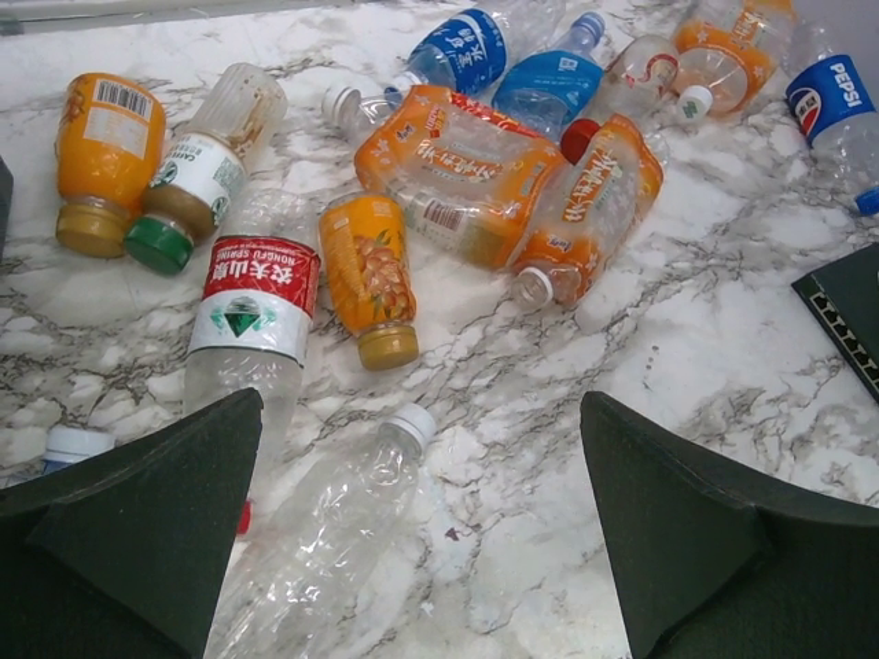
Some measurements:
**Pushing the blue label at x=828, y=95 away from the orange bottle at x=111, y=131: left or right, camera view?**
Right

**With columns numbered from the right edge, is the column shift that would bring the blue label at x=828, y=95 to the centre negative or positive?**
Positive

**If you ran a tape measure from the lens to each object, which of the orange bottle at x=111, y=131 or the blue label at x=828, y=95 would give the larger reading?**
The blue label

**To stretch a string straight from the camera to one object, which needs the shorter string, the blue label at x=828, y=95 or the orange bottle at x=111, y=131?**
The orange bottle

